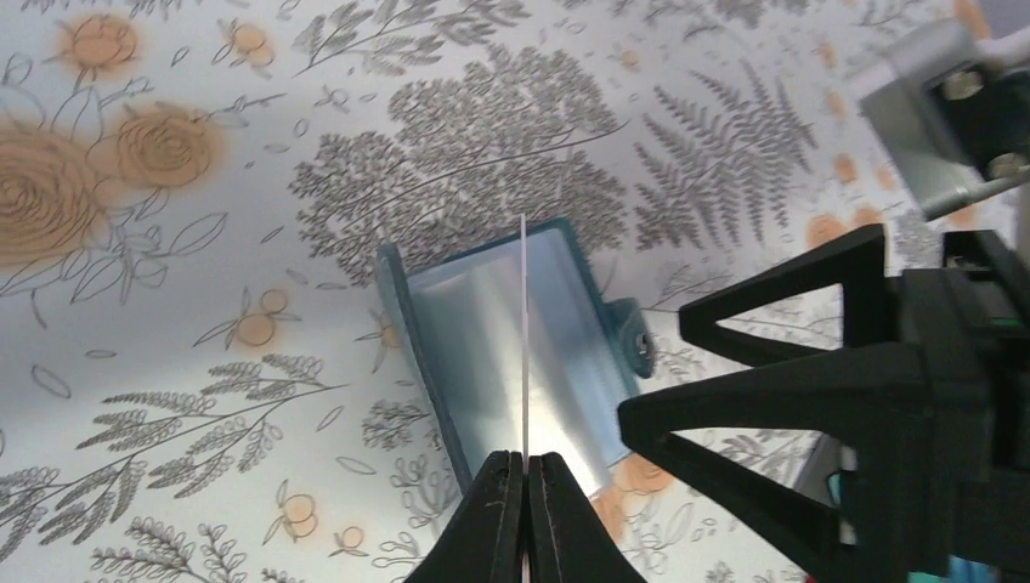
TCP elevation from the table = 10.4 cm
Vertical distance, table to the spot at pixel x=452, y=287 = 1.7 cm
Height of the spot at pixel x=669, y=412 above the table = 7.4 cm
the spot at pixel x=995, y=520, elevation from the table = 13.0 cm
